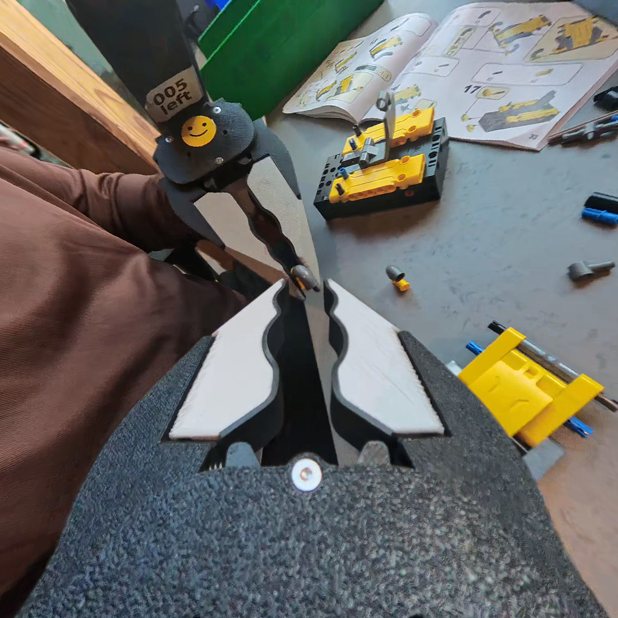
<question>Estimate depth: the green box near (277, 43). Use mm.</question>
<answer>370 mm</answer>
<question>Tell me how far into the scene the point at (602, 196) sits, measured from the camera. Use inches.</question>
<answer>5.4 in</answer>
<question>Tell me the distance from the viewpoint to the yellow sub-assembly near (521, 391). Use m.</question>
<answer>0.116 m</answer>
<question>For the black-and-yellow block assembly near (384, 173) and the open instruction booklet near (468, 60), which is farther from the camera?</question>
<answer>the open instruction booklet</answer>
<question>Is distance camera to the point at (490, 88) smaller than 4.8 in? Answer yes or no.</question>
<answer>no</answer>
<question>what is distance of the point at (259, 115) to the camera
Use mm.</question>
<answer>439 mm</answer>
